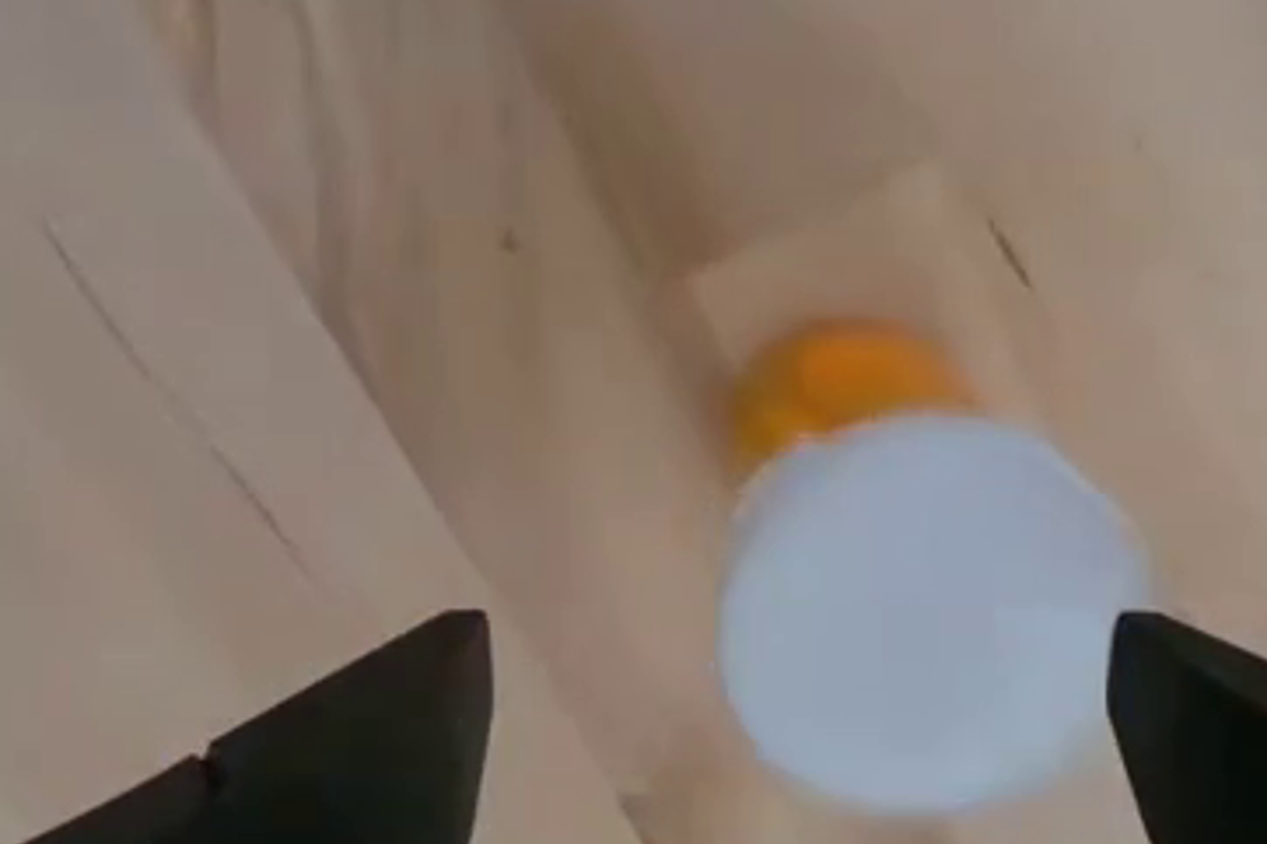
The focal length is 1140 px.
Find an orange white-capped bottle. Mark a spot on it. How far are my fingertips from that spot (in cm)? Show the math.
Where the fingertips would meet: at (814, 651), depth: about 10.9 cm
Orange white-capped bottle: at (936, 558), depth: about 11.2 cm
Ahead = object depth - fingertip depth = 11.2 - 10.9 = 0.3 cm
Right of the fingertips: about 1.2 cm
Down from the fingertips: about -0.9 cm
Total distance = sqrt(ahead^2 + right^2 + down^2) = sqrt(0.3^2 + 1.2^2 + (-0.9)^2) = 1.5 cm
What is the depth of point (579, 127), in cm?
16.2
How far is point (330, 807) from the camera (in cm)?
7.1
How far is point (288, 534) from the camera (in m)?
0.180
